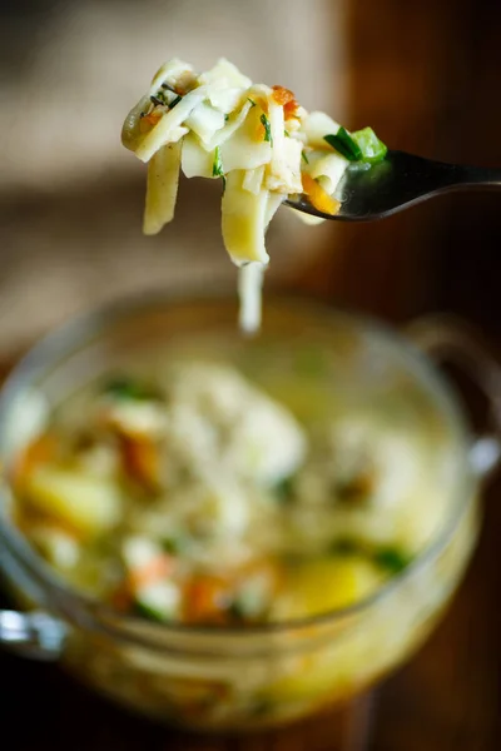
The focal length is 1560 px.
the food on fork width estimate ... 5.5 centimetres
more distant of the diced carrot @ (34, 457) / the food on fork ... the diced carrot
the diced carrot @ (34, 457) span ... 1.9 centimetres
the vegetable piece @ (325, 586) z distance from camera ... 43.5 centimetres
